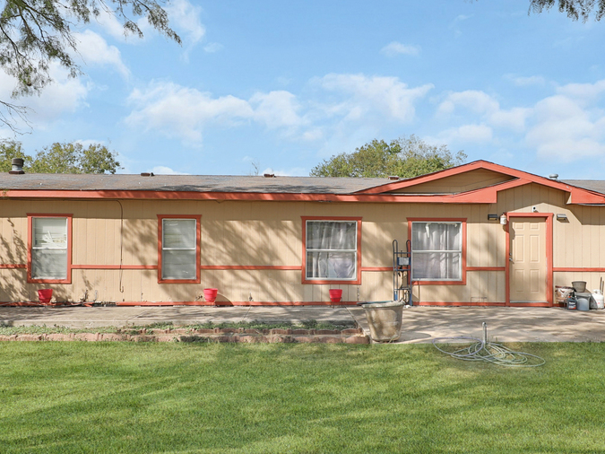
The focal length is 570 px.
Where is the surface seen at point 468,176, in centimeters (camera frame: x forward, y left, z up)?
(1331, -388, 116)

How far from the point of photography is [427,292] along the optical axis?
13.3 metres

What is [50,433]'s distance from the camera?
15.0 feet

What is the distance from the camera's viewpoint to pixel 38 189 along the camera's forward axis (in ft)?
42.3

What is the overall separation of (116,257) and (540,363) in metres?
9.44

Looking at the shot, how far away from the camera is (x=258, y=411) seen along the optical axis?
17.1 feet

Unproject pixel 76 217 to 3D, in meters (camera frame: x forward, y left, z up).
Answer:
(13.11, 5.20, 0.19)

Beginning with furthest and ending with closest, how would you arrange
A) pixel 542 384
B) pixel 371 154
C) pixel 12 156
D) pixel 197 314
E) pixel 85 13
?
pixel 371 154
pixel 12 156
pixel 197 314
pixel 85 13
pixel 542 384

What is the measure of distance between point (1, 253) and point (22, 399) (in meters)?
8.69

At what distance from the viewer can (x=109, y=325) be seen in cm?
990

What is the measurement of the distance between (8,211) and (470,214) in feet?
35.1

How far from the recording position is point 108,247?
516 inches

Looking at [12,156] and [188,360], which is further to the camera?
[12,156]

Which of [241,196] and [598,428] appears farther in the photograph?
[241,196]

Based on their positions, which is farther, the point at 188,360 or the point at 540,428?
the point at 188,360

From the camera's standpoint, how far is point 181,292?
13158 mm

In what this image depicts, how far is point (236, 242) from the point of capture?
1325 centimetres

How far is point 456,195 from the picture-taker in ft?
43.2

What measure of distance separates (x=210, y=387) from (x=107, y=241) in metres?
8.04

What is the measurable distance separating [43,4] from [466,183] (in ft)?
30.7

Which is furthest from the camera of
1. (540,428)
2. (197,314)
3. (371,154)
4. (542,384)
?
(371,154)

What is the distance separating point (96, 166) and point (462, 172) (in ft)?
113

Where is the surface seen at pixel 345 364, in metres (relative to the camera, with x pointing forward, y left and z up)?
(7.13, -0.54, -1.75)
